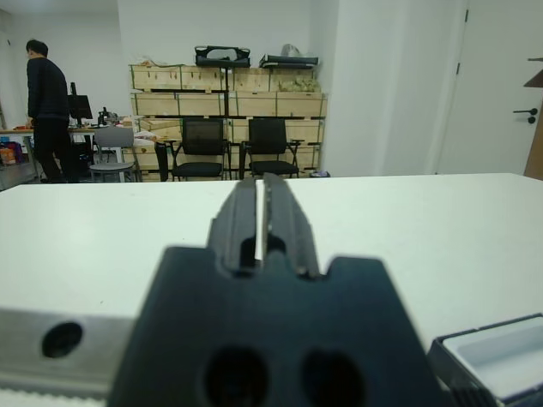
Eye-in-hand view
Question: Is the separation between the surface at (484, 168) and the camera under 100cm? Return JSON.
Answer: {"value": false}

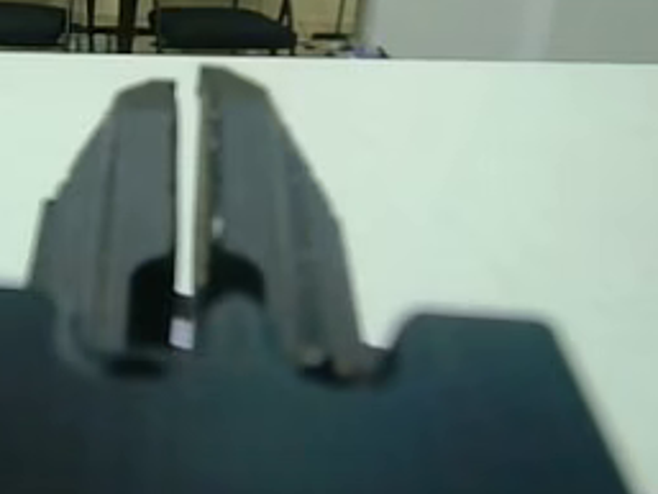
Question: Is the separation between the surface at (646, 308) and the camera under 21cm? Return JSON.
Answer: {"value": false}

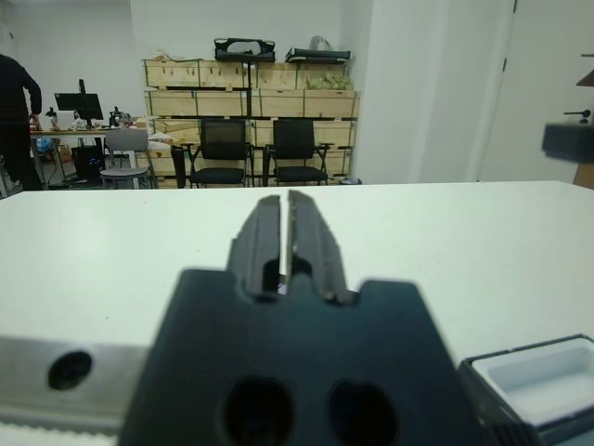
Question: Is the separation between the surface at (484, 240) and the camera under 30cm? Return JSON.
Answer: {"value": false}

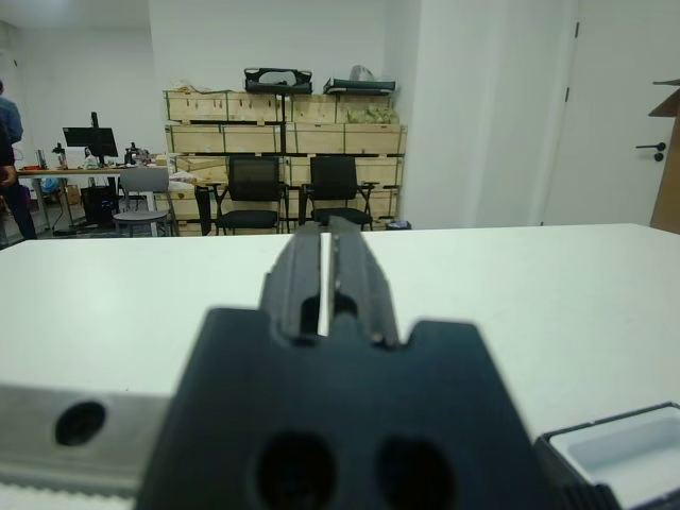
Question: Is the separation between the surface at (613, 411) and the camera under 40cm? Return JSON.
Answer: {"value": true}

